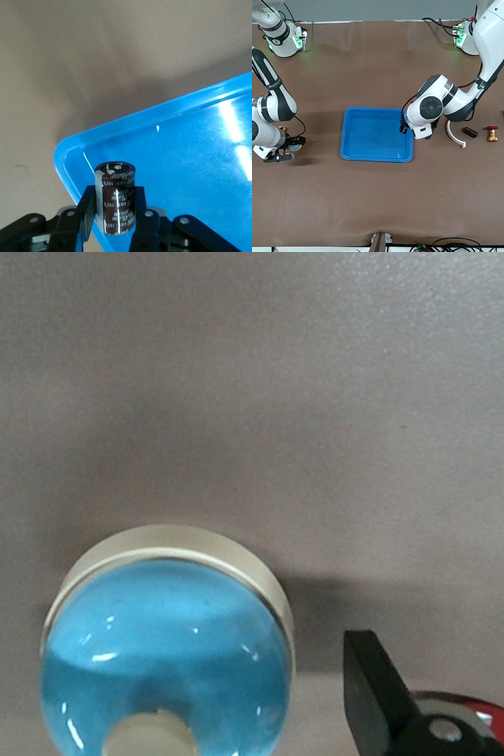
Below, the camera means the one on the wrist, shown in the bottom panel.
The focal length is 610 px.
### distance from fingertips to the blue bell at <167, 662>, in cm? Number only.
4

